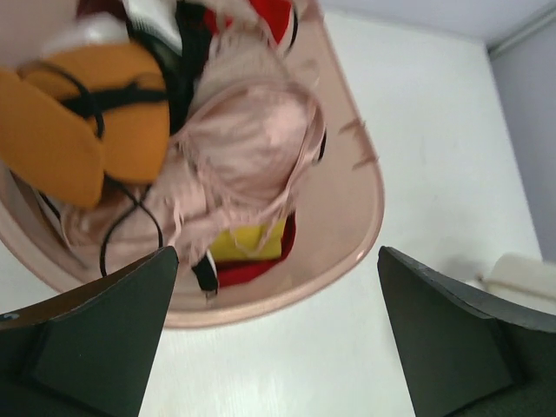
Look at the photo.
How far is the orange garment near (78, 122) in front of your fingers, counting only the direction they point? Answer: 10.6 cm
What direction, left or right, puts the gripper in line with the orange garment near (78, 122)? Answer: Left
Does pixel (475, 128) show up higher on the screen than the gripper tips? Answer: Yes
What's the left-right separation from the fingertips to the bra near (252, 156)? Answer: Left 2.4 cm
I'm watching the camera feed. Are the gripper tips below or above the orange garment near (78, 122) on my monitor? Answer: Below
